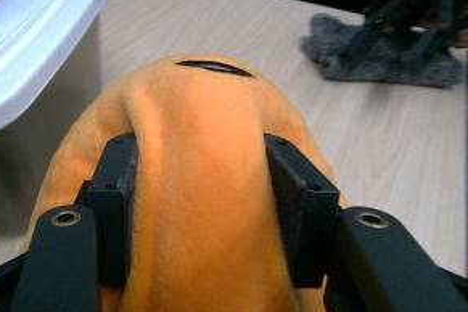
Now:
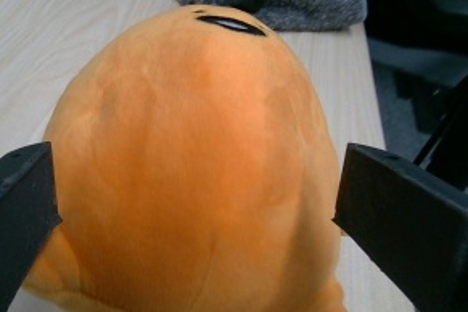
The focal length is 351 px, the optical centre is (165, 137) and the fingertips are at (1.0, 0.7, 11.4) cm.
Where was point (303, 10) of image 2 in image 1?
[404, 67]
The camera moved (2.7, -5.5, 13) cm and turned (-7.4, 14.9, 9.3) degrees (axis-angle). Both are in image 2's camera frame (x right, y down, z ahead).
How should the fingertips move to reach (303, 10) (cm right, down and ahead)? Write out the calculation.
In image 1: (404, 67)
Lens distortion: small, but the shift is too small to rely on once the turn is undone
Estimated depth ≈ 32.2 cm
Right of the camera = (x − centre x) × depth ÷ focal length = (303 − 165) × 32.2 ÷ 351 = 12.7 cm
Down from the camera = (y − centre y) × depth ÷ focal length = (10 − 137) × 32.2 ÷ 351 = -11.7 cm
From the fingertips = (right, down, depth) − fingertips = (12.7, -11.7, 32.2) − (1.0, 0.7, 11.4) = (11.7, -12.4, 20.8) cm
If I closed now, would that point be between the fingertips? no
